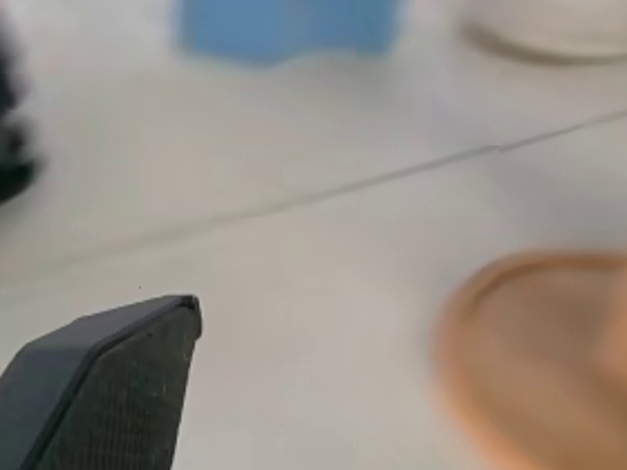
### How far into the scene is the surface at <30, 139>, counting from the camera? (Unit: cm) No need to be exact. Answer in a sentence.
The surface at <30, 139> has a depth from the camera of 39cm.

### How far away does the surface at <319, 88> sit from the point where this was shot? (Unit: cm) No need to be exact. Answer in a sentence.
Along the camera's viewing axis, the surface at <319, 88> is 44cm out.

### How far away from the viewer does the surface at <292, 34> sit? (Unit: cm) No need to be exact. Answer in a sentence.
The surface at <292, 34> has a depth from the camera of 45cm.

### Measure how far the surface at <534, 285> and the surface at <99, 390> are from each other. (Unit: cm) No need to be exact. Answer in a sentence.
distance from the surface at <534, 285> to the surface at <99, 390> is roughly 25cm

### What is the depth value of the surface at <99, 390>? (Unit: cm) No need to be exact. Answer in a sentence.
Seen from the camera, the surface at <99, 390> lies at a depth of 8cm.

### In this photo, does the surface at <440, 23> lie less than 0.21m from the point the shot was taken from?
No.

